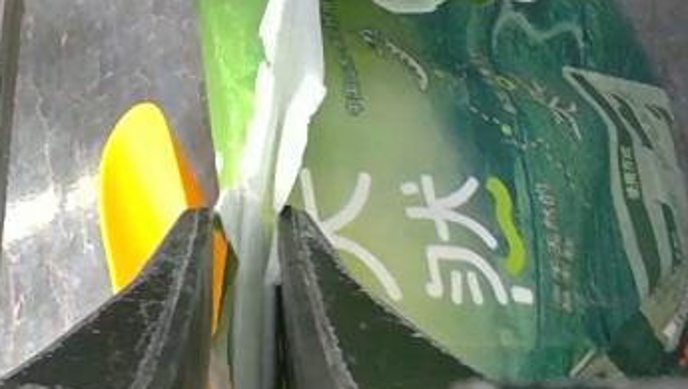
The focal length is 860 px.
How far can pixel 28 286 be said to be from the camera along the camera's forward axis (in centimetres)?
49.2

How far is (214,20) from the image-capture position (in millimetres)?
172

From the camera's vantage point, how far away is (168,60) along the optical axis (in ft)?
1.609

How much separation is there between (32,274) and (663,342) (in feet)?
1.183

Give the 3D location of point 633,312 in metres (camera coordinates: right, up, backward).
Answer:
(0.074, -0.030, -0.234)

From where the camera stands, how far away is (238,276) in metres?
0.138

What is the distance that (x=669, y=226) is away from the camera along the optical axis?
25.8 cm

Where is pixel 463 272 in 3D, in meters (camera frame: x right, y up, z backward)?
(0.024, -0.016, -0.182)

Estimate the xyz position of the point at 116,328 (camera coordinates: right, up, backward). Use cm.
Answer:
(-2.5, -1.4, -9.3)

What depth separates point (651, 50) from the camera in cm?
34.6

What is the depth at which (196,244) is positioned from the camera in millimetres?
124

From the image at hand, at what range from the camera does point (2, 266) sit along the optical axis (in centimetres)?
50.9

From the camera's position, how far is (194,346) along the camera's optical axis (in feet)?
0.337

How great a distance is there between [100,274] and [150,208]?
0.261 feet
